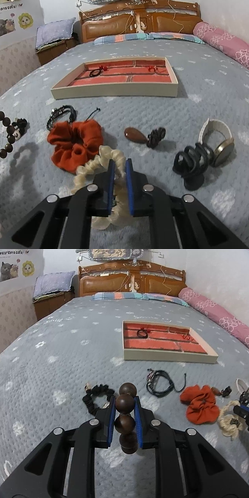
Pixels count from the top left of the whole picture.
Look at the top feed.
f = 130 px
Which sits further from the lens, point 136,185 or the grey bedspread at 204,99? The grey bedspread at 204,99, it's more distant.
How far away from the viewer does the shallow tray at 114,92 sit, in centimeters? Roughly 30.1 centimeters from the viewpoint.
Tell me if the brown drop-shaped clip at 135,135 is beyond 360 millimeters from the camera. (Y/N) N.
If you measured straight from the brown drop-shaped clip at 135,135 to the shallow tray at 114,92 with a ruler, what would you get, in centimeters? I get 14.0 centimeters.
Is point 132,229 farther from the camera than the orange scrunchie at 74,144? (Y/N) N.
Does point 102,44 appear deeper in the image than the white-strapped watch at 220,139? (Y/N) Y.
